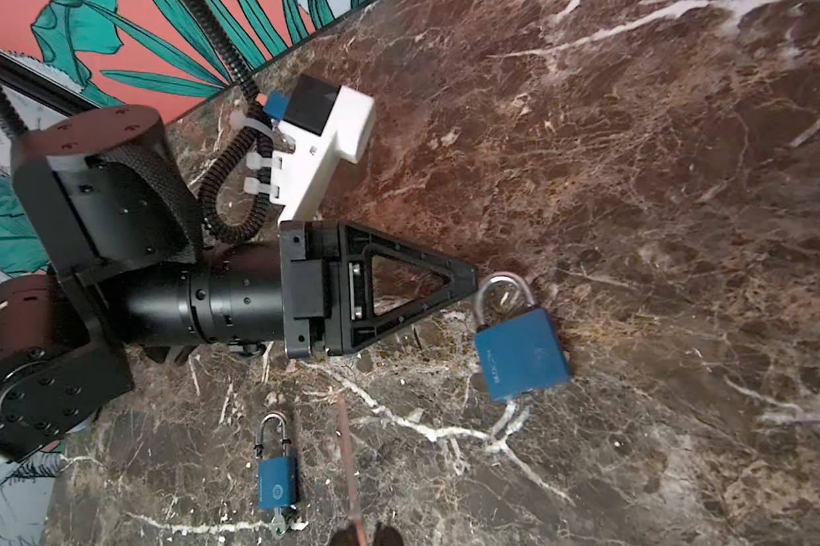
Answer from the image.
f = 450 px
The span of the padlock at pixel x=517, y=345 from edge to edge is 1.7 inches.
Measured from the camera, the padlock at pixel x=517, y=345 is 9.9 inches away.
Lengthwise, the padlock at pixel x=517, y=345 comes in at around 2.9 inches.
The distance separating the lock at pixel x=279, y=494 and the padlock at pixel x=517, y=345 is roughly 8.5 inches.
